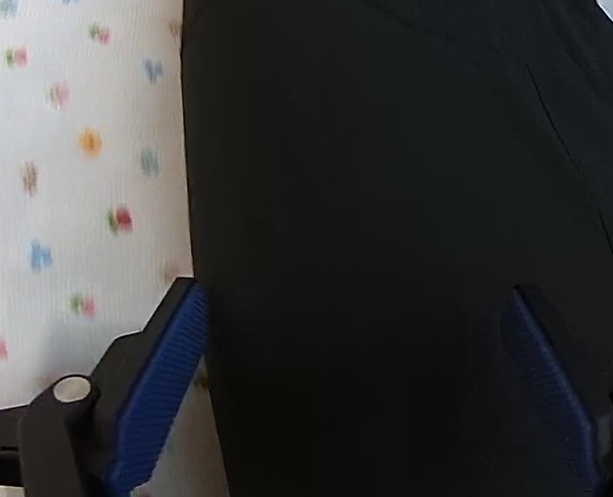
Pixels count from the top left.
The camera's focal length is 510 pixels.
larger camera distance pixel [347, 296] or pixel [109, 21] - pixel [109, 21]
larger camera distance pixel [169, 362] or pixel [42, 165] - pixel [42, 165]
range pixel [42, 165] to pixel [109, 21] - 2.3 in
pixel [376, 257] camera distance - 5.6 in
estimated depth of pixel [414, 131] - 6.3 in
